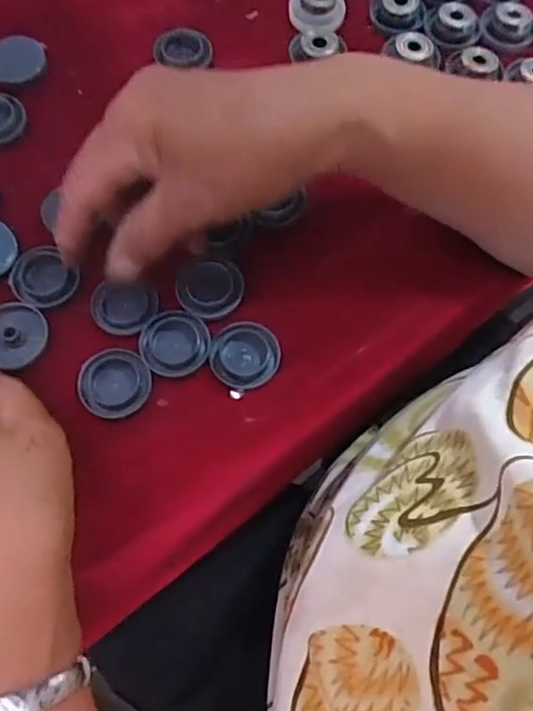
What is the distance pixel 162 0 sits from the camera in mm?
391

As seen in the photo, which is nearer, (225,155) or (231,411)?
(225,155)

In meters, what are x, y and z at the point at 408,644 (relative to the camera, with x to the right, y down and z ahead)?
(0.042, 0.086, 0.180)

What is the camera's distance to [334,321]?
0.993 feet

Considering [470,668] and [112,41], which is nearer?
[470,668]

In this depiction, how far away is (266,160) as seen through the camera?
24.2 centimetres

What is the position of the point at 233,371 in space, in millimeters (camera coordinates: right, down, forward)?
(-16, 8, 290)

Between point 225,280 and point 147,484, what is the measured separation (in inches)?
4.16

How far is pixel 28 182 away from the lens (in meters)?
0.334

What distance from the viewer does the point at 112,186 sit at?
252 millimetres

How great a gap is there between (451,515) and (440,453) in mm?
35

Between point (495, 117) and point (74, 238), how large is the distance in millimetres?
184

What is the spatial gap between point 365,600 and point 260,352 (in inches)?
5.12

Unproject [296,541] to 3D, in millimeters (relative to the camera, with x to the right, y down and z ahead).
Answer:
(18, 110, 359)

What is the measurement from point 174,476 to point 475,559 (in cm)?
13.8

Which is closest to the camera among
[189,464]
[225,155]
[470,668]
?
[470,668]

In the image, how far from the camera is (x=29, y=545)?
19.4 cm

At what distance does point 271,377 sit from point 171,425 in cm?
5.2

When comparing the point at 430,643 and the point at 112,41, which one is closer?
the point at 430,643

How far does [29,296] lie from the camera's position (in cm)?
30.2

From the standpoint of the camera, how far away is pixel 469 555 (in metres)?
0.187

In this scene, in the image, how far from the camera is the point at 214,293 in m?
0.302

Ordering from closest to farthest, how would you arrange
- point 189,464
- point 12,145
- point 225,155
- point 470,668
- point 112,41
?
point 470,668, point 225,155, point 189,464, point 12,145, point 112,41
